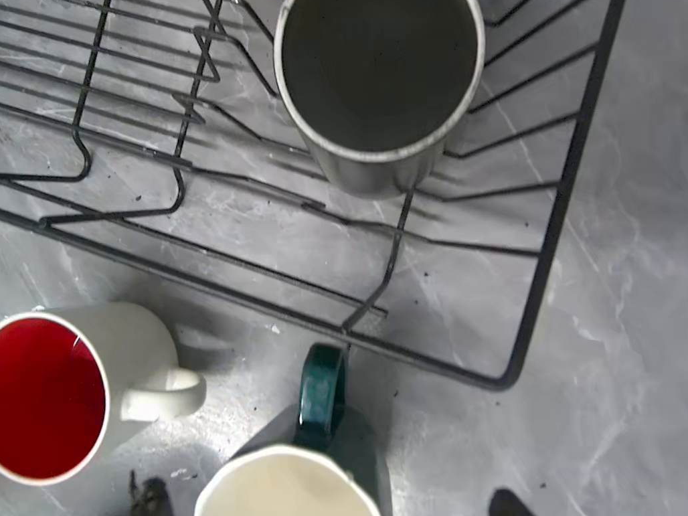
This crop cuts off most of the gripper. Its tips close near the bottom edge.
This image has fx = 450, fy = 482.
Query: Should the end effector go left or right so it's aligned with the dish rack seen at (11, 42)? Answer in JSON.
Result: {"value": "left"}
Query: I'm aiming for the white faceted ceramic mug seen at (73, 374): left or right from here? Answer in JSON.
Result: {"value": "left"}
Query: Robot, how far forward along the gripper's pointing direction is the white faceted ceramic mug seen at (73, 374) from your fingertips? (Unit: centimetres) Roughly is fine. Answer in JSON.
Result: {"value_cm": 18}
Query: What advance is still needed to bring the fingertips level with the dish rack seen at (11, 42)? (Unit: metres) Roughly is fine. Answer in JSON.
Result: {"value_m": 0.30}
